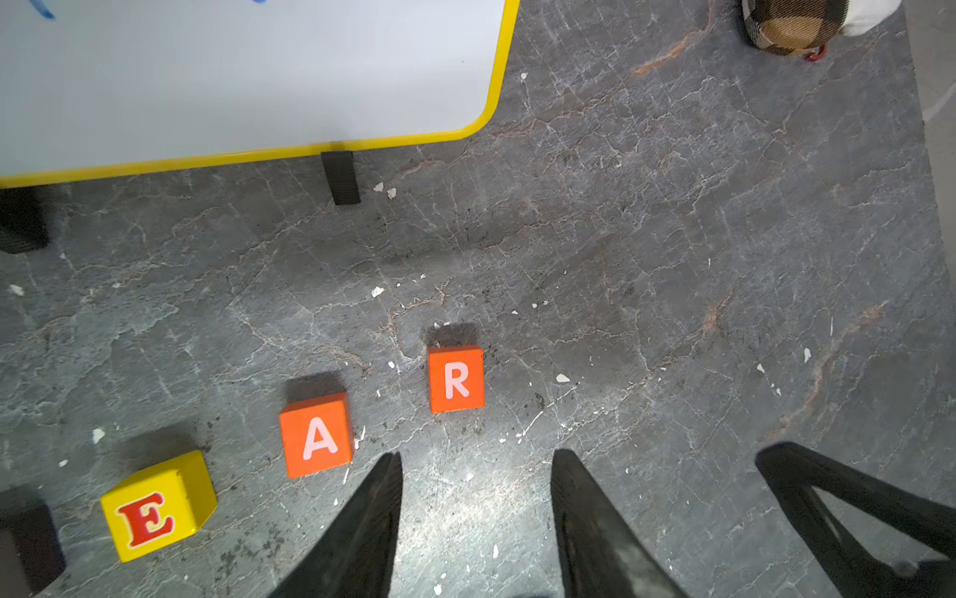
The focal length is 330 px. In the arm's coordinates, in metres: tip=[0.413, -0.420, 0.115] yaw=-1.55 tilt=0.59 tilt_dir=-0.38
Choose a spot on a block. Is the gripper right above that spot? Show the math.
Block: at (161, 505)
Going straight down, the gripper lands at: (437, 398)
Error right in the image ≈ -0.119 m
Error up in the image ≈ -0.035 m
Image right, in the arm's axes = (cos(yaw), sin(yaw)) = (cos(-1.55), sin(-1.55)) = (0.021, -1.000)
Image up, in the arm's axes = (-sin(yaw), cos(yaw)) = (1.000, 0.021)
Move = error right × image right + error up × image up = -0.119 × (0.021, -1.000) + (-0.035) × (1.000, 0.021) = (-0.037, 0.118) m
Target = tip + move = (0.413, -0.420) + (-0.037, 0.118) = (0.376, -0.302) m
Length of the move = √((-0.037)² + 0.118²) = 0.124 m
Lined up (within 0.02 m)? 0.124 ≥ 0.02, so no
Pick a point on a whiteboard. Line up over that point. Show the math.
Whiteboard: at (134, 81)
Going straight down, the gripper lands at: (437, 398)
Error right in the image ≈ -0.112 m
Error up in the image ≈ 0.118 m
Image right, in the arm's axes = (cos(yaw), sin(yaw)) = (cos(-1.55), sin(-1.55)) = (0.021, -1.000)
Image up, in the arm's axes = (-sin(yaw), cos(yaw)) = (1.000, 0.021)
Move = error right × image right + error up × image up = -0.112 × (0.021, -1.000) + 0.118 × (1.000, 0.021) = (0.116, 0.114) m
Target = tip + move = (0.413, -0.420) + (0.116, 0.114) = (0.529, -0.306) m
Length of the move = √(0.116² + 0.114²) = 0.163 m
Lined up already (within 0.02 m)? 0.163 ≥ 0.02, so no
